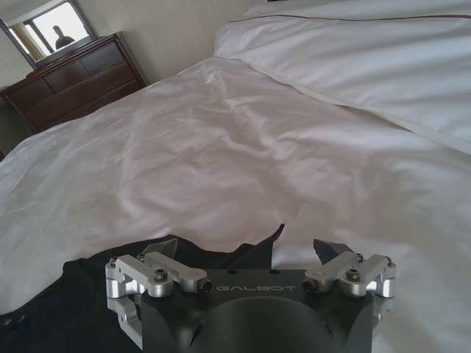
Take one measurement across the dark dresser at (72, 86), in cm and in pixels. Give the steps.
Real size ≈ 112.5 cm
Opposite edges: (19, 113), (130, 58)
Apparent size = √((130 - 19)² + (113 - 58)²) = 124 px
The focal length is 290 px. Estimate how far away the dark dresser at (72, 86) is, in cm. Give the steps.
Depth = focal length · real size / apparent size = 290 · 112.5 / 124 = 263.1 cm
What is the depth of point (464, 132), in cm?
29.7
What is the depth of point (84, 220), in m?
0.548
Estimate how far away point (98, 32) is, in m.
2.840
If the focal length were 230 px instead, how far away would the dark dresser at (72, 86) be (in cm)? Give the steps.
Depth = focal length · real size / apparent size = 230 · 112.5 / 124 = 208.7 cm
